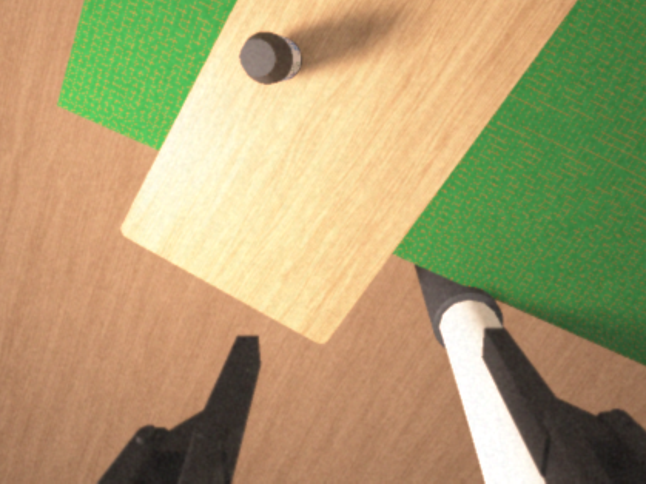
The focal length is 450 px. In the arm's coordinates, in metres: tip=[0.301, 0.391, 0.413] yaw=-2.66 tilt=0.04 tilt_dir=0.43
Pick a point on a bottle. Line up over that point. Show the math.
Bottle: pixel (270, 57)
Spot straight below the gripper: (360, 148)
Gap right in the image ≈ -0.075 m
Gap up in the image ≈ 0.100 m
Image right, in the arm's axes = (cos(yaw), sin(yaw)) = (cos(-2.66), sin(-2.66)) = (-0.886, -0.463)
Image up, in the arm's axes = (-sin(yaw), cos(yaw)) = (0.463, -0.886)
Move = gap right * image right + gap up * image up = -0.075 * (-0.886, -0.463) + 0.100 * (0.463, -0.886) = (0.113, -0.054) m
Goal = tip + move = (0.301, 0.391) + (0.113, -0.054) = (0.414, 0.337) m
Distance to move = sqrt(0.113^2 + (-0.054)^2) = 0.125 m
Lined up before the move (within 0.02 m)? 0.125 >= 0.02, so no
